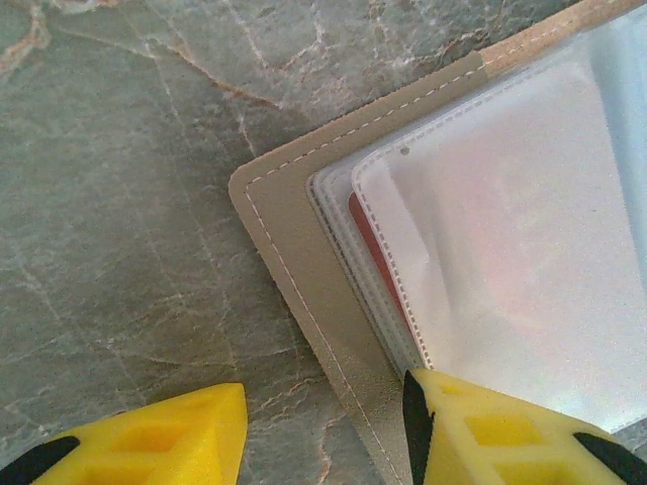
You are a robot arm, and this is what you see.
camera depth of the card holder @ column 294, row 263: 9 centimetres
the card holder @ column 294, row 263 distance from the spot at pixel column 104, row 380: 5 centimetres
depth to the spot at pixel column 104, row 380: 9 centimetres
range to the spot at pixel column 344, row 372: 10 centimetres
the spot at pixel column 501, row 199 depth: 8 centimetres
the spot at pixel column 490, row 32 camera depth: 9 centimetres
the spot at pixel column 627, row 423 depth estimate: 11 centimetres
